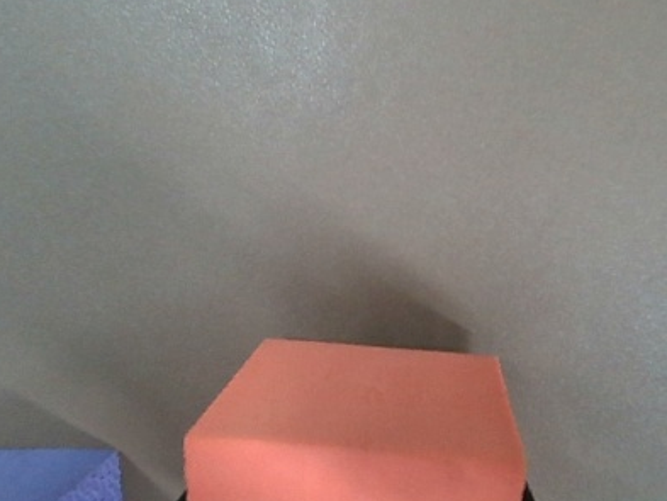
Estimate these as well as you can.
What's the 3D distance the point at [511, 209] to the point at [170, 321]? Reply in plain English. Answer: I'd say 10.2cm.
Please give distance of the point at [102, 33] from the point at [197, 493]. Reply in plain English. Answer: ~12.7cm
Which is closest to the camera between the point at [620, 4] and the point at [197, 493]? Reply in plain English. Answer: The point at [197, 493] is the nearer one.
